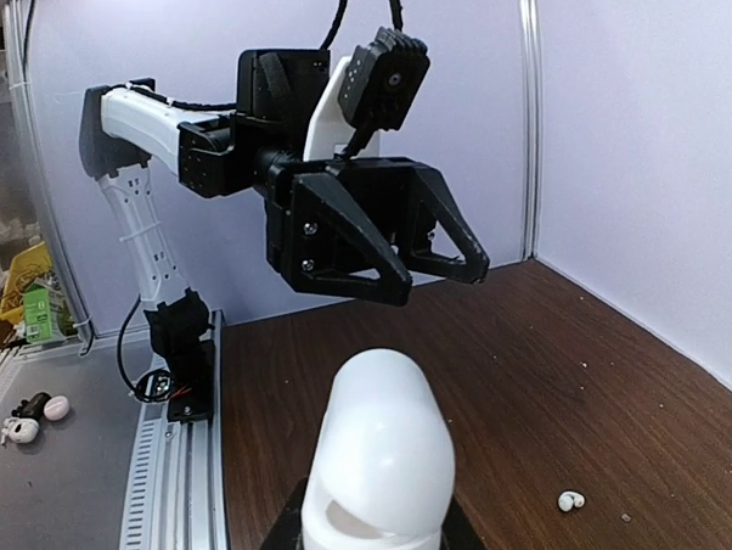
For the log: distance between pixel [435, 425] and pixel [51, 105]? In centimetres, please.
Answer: about 81.4 cm
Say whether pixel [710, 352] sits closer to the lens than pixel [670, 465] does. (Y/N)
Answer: N
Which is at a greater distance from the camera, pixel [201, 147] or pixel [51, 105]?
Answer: pixel [51, 105]
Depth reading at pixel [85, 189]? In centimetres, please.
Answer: about 62.4 cm
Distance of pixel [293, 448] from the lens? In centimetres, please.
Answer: about 47.3 cm
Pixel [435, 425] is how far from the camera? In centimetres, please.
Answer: about 6.7 cm
